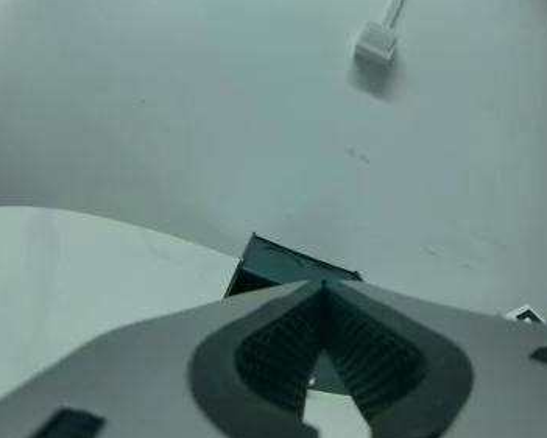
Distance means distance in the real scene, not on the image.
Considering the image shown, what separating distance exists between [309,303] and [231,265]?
41.5 cm

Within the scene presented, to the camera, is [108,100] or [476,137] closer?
[476,137]

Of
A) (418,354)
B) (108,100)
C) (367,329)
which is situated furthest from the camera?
(108,100)

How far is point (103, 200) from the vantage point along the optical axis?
64.2 cm

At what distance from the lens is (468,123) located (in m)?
0.416

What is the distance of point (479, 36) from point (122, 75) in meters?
1.037

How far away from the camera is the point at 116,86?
58.3 cm

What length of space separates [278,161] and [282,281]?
272 millimetres

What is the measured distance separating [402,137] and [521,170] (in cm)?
36.6

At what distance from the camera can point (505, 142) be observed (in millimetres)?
401

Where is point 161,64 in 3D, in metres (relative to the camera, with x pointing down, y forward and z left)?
(-0.401, 0.544, 0.327)

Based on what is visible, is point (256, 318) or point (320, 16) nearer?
point (256, 318)

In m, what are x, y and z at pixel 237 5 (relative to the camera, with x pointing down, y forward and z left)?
(-0.555, 0.475, 0.124)

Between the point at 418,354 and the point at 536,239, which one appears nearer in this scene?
the point at 418,354

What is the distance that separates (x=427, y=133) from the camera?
1.457ft

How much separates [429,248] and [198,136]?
62.2 cm

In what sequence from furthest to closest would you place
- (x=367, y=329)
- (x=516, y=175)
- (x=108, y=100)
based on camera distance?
(x=108, y=100), (x=516, y=175), (x=367, y=329)

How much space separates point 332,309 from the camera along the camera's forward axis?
10.7 centimetres

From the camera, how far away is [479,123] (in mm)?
409

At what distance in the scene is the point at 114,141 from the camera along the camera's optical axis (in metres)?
0.607

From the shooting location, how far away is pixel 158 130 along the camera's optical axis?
0.572m

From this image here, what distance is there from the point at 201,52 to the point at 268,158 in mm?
341

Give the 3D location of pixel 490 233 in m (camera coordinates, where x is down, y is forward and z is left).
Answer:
(0.064, 0.452, -0.540)
